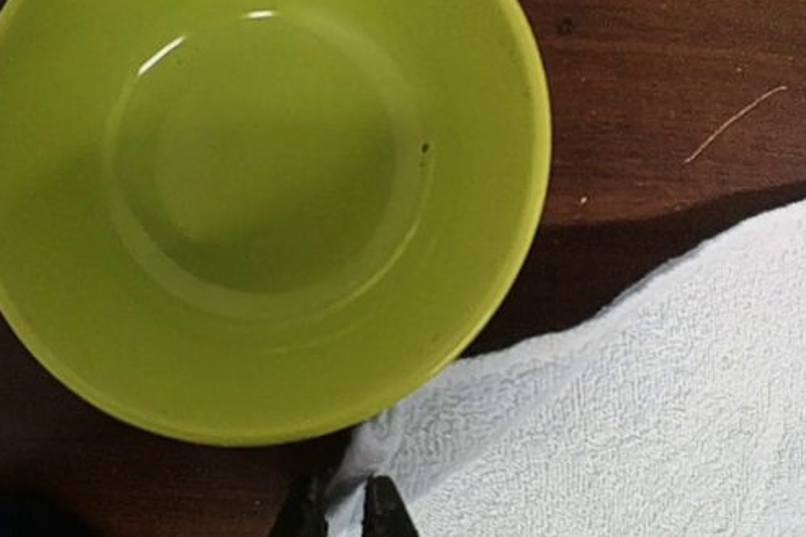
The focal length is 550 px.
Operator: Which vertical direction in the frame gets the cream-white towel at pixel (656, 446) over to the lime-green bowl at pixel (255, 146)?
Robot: up
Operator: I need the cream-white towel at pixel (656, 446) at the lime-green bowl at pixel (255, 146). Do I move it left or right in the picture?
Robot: left
